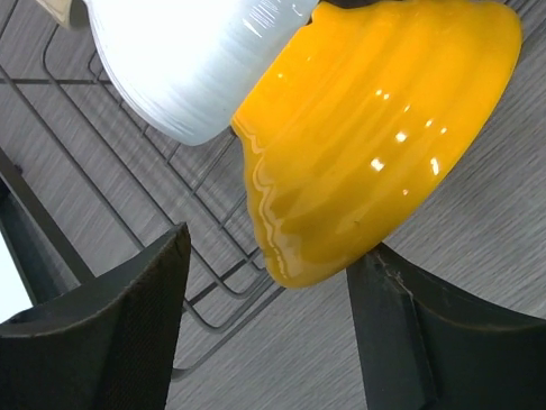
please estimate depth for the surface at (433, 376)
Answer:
Close to 0.072 meters.
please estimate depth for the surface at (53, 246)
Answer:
Close to 0.219 meters.
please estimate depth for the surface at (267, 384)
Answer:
Close to 0.309 meters.
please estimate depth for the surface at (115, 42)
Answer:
Close to 0.153 meters.
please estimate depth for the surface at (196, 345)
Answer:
Close to 0.334 meters.
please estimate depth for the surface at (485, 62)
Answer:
Close to 0.108 meters.
